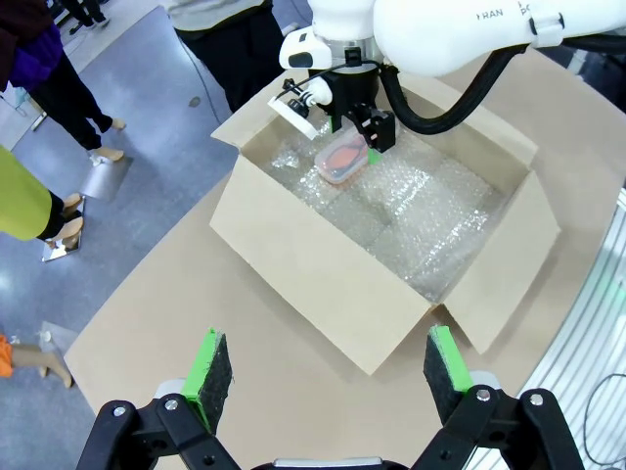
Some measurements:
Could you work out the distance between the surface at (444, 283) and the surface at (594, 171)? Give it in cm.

40.9 centimeters

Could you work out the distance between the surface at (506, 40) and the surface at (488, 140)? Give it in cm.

24.0 centimeters

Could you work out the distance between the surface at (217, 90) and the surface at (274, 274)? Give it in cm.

183.7 centimeters

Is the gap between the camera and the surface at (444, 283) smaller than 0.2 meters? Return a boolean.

False

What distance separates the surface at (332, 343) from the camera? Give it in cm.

49.1 centimeters

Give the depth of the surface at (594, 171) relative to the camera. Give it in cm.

52.0 centimeters

